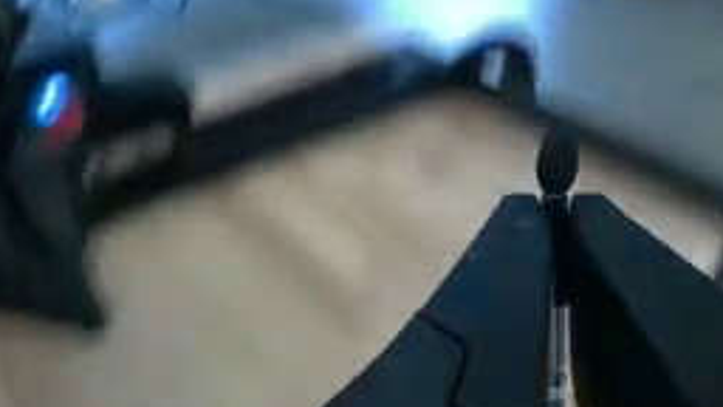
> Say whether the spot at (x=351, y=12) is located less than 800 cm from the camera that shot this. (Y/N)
Y
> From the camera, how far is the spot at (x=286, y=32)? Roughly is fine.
The spot at (x=286, y=32) sits about 333 cm away.
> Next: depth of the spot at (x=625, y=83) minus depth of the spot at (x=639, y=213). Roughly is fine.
Around 207 cm deeper.
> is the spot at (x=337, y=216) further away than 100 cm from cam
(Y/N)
N
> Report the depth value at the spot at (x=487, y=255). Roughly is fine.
Its depth is about 9 cm.
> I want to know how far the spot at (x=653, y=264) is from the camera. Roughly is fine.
Maybe 8 cm.
